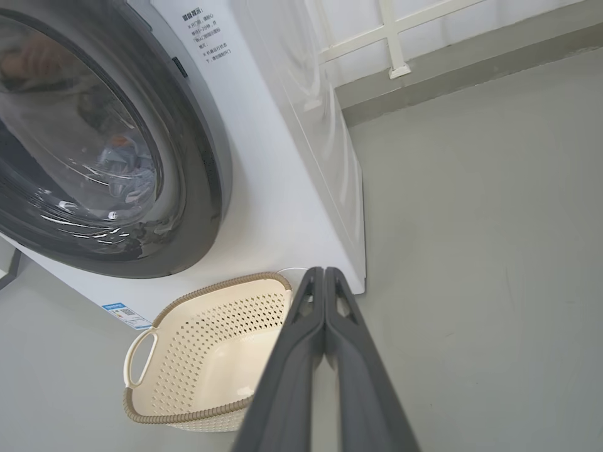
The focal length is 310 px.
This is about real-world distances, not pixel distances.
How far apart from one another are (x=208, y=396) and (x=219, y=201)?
15.48 inches

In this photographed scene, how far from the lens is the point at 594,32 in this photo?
0.769 metres

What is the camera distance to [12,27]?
296 millimetres

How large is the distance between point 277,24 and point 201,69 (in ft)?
0.458

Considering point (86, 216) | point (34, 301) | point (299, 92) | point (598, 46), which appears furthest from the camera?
point (34, 301)

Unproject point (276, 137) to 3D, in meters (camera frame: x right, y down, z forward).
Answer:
(-0.028, -0.100, 0.347)

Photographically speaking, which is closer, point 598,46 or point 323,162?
point 323,162

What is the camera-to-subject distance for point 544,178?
1.825ft

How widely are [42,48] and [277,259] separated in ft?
1.258

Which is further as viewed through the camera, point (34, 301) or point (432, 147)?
point (34, 301)

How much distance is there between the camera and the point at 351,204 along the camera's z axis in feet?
1.855

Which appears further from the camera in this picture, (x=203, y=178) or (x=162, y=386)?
(x=162, y=386)

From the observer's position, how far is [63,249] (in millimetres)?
490

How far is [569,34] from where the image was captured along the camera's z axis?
78.5 cm

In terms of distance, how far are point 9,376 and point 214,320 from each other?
30.31 inches

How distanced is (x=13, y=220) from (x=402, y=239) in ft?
2.169

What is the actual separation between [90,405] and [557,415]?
825mm

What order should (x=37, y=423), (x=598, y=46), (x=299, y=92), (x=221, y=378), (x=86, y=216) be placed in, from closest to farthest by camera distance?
1. (x=299, y=92)
2. (x=86, y=216)
3. (x=221, y=378)
4. (x=37, y=423)
5. (x=598, y=46)

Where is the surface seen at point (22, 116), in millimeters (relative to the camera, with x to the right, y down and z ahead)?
(-408, -160, 442)

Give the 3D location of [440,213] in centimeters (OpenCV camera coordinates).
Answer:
(28.5, -2.6, 61.0)

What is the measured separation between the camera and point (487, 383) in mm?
369

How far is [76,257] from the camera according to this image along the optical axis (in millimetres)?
495

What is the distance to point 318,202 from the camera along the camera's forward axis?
1.317 feet
